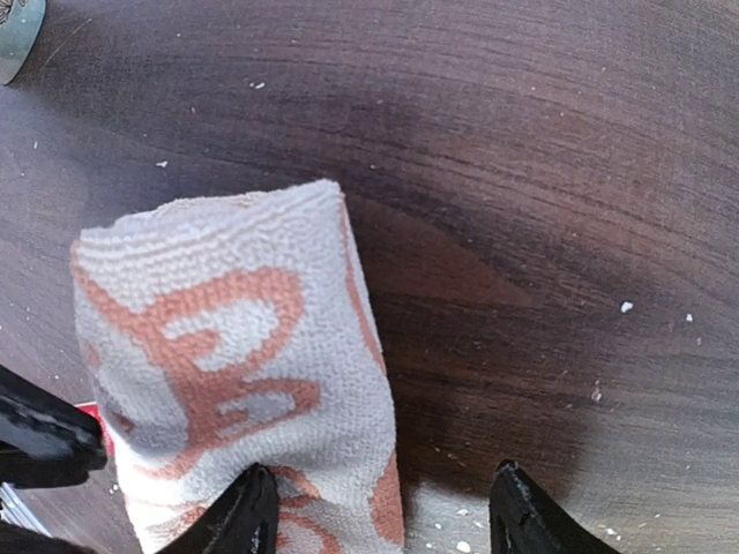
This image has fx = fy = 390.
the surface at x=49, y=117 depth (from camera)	15.2 centimetres.
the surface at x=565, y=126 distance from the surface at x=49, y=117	24.5 centimetres.
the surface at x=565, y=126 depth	9.3 centimetres.
